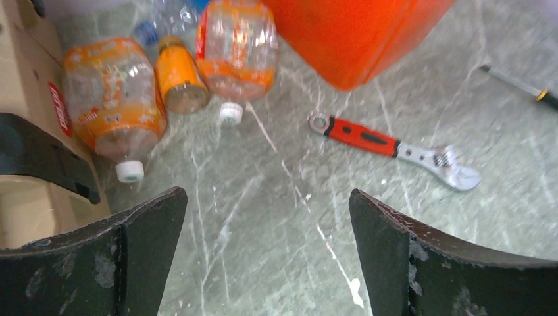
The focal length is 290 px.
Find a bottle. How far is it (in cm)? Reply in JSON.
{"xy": [117, 115], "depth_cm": 33.9}
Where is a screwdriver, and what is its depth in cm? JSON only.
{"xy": [543, 98], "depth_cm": 46.2}
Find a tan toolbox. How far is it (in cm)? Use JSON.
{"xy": [45, 210], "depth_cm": 19.0}
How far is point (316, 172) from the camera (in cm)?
40.5
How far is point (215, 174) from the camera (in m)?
0.394
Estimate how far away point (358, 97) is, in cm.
45.4
